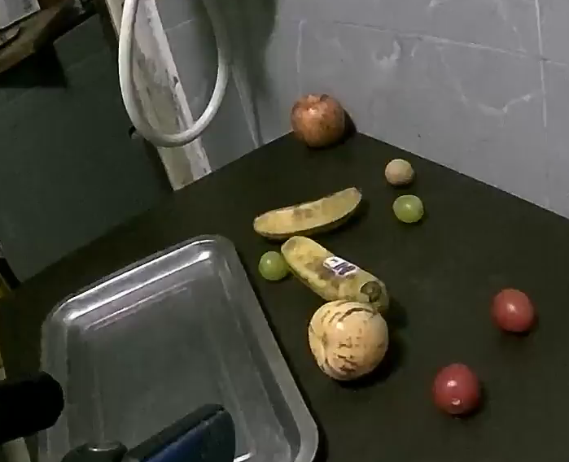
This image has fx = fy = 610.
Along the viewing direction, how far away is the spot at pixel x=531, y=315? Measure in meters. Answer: 0.388 m
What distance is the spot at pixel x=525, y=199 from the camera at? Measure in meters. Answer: 0.530 m
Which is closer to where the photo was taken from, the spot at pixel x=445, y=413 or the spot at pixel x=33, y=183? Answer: the spot at pixel x=445, y=413
